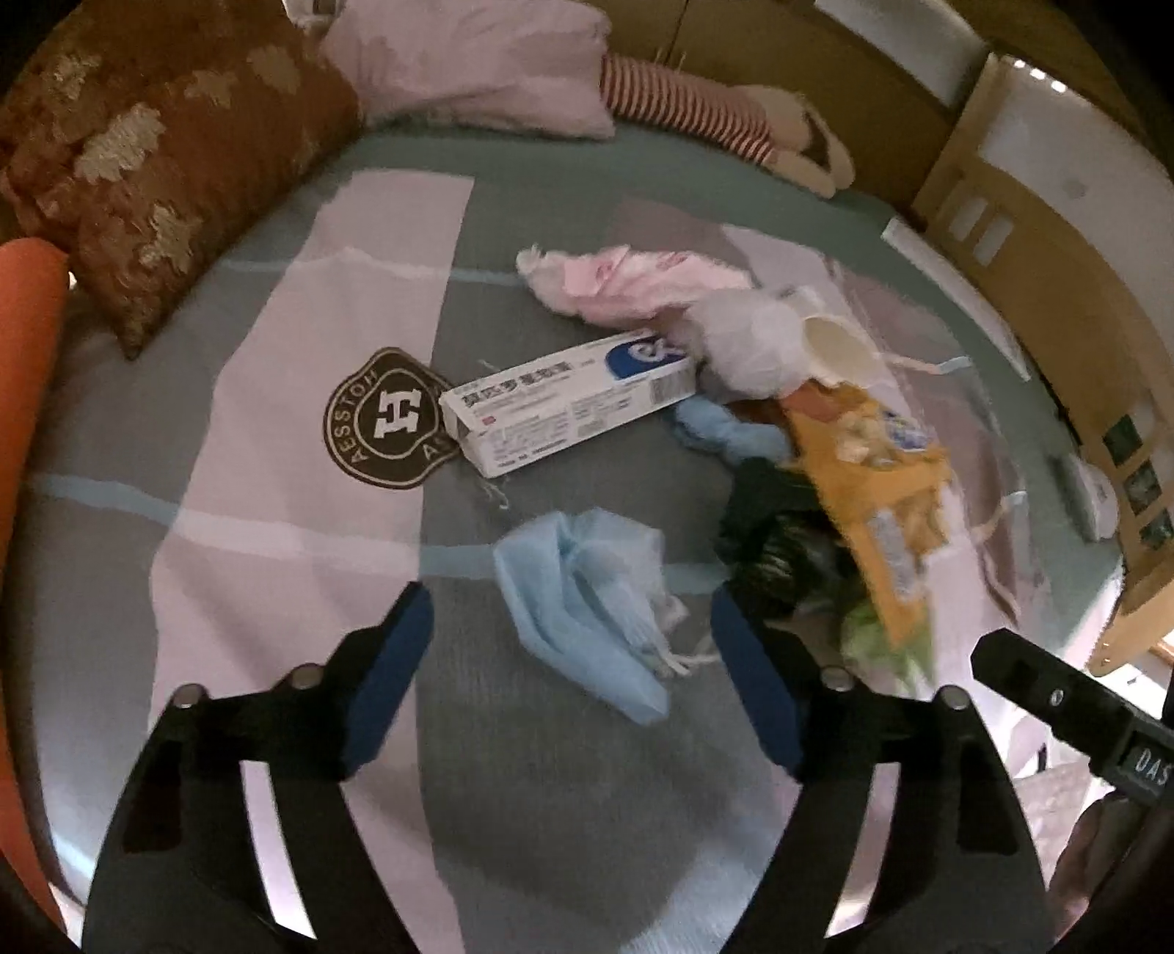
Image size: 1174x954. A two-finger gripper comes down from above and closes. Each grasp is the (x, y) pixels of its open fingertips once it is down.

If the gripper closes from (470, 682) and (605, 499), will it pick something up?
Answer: Yes

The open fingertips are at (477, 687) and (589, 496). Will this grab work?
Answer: Yes

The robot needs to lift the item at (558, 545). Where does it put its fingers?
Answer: [[486, 660], [682, 570]]

